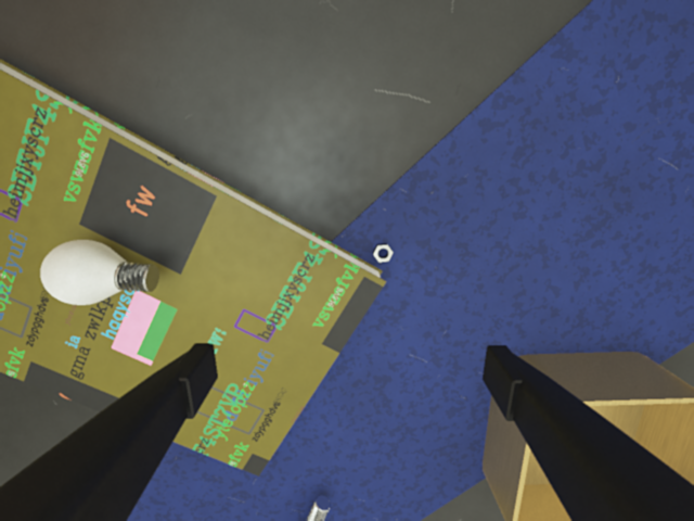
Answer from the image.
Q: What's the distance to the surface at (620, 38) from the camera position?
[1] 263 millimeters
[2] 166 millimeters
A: [2] 166 millimeters
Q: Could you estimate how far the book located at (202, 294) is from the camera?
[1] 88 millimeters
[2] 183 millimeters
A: [2] 183 millimeters
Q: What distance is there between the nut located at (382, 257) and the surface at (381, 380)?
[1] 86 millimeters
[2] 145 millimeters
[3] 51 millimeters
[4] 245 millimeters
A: [1] 86 millimeters
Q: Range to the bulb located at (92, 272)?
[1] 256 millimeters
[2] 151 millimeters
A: [2] 151 millimeters
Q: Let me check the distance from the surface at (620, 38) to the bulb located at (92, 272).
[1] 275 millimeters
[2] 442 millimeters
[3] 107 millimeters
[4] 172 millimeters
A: [1] 275 millimeters
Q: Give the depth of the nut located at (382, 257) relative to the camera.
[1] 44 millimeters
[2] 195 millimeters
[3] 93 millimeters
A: [2] 195 millimeters
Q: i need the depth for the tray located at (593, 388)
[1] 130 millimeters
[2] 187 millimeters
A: [2] 187 millimeters
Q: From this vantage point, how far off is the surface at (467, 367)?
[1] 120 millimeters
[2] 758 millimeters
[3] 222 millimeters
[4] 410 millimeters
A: [3] 222 millimeters
